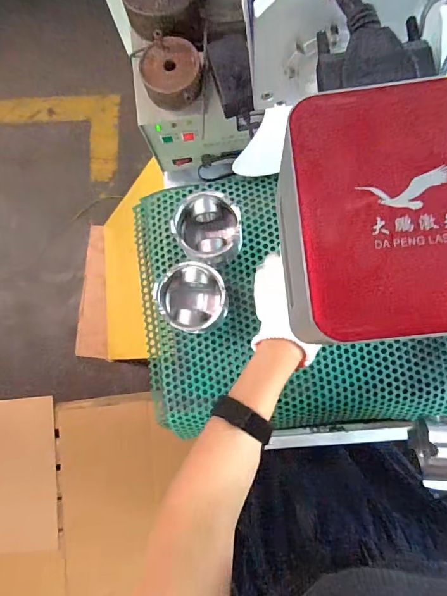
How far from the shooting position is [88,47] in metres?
2.113

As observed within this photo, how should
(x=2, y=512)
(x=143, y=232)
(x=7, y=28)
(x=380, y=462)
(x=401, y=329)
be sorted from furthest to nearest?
(x=7, y=28), (x=2, y=512), (x=143, y=232), (x=380, y=462), (x=401, y=329)

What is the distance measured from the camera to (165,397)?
0.559m

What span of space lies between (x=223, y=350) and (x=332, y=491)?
23.2 cm

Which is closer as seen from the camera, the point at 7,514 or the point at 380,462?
the point at 380,462

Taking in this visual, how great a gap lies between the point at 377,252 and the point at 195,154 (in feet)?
1.613

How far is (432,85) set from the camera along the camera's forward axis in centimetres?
17.5

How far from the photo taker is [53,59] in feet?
6.530

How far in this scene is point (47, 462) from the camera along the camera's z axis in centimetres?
150.5

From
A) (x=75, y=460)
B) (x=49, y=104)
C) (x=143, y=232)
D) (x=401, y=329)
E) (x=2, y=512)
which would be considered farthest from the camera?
(x=49, y=104)

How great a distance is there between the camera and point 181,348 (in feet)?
1.864

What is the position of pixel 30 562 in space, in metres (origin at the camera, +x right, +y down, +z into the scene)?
(-0.723, 0.991, 1.412)

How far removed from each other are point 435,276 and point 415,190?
40 mm

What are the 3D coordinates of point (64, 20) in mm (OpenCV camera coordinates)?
(-840, -1464, 1986)

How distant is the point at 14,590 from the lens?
4.440ft

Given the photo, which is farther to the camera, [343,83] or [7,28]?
[7,28]

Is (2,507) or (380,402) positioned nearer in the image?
(380,402)

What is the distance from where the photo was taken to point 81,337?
1399mm

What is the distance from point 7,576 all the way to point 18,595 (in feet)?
0.292

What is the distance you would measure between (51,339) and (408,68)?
1441mm

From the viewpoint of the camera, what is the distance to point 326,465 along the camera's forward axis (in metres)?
0.533

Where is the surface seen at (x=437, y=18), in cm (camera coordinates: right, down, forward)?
(32.5, -42.5, 57.2)

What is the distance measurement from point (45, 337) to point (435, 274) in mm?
1452
